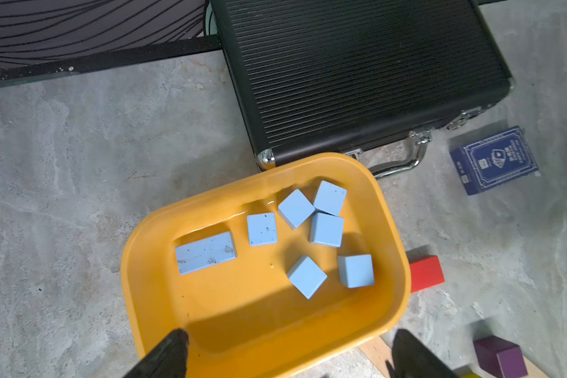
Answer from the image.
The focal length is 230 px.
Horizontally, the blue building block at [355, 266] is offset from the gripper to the right.
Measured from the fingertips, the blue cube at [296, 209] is 161 millimeters away.
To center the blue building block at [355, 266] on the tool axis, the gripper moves 71 millimeters right and 76 millimeters down.
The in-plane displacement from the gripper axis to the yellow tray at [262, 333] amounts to 29 millimeters left and 144 millimeters down.
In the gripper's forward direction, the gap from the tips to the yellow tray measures 106 millimeters.
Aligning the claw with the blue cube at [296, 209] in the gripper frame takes 8 millimeters right and 27 millimeters down.
